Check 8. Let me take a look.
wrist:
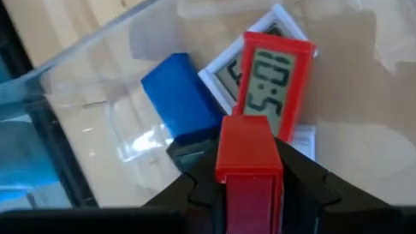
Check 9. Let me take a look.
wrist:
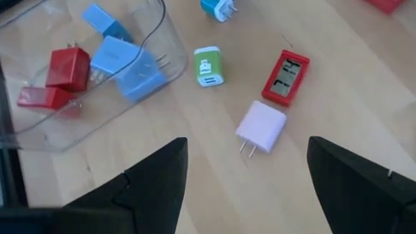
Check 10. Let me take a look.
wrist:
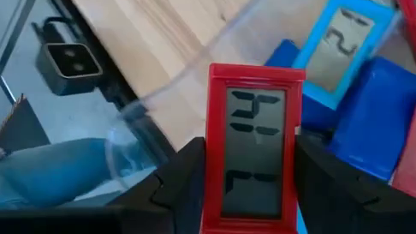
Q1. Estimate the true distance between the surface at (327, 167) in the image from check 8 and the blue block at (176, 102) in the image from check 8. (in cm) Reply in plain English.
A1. The surface at (327, 167) in the image from check 8 and the blue block at (176, 102) in the image from check 8 are 10.5 cm apart.

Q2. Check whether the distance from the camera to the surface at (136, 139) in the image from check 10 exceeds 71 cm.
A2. nope

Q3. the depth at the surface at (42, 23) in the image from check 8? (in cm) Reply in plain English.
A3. The image puts the surface at (42, 23) in the image from check 8 at a depth of 24.6 cm.

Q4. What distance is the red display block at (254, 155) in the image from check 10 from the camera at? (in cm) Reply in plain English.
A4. From where the picture was taken, the red display block at (254, 155) in the image from check 10 is about 9.8 cm away.

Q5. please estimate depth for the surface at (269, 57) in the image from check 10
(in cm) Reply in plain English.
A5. The camera is separated from the surface at (269, 57) in the image from check 10 by 19.5 cm.

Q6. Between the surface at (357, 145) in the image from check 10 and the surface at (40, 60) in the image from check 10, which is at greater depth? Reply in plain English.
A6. Measured from the camera, the farther of the surface at (357, 145) in the image from check 10 and the surface at (40, 60) in the image from check 10 is the surface at (40, 60) in the image from check 10.

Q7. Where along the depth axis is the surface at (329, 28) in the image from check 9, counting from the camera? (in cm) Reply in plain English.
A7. The depth of the surface at (329, 28) in the image from check 9 is 33.7 cm.

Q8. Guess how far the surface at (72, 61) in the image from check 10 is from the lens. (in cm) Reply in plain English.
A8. Seen from the camera, the surface at (72, 61) in the image from check 10 lies at a depth of 28.1 cm.

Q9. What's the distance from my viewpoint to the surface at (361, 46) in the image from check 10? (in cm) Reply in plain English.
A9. The distance from the camera to the surface at (361, 46) in the image from check 10 is 14.9 cm.

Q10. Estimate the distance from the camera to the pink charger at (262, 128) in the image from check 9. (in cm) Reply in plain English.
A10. The pink charger at (262, 128) in the image from check 9 is at a depth of 29.9 cm.

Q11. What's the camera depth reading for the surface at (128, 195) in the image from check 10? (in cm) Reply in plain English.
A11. Looking through the camera, the surface at (128, 195) in the image from check 10 is about 6.5 cm away.

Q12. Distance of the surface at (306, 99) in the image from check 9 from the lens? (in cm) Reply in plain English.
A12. The range from the camera to the surface at (306, 99) in the image from check 9 is 32.0 cm.

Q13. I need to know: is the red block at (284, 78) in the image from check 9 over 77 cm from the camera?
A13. nope

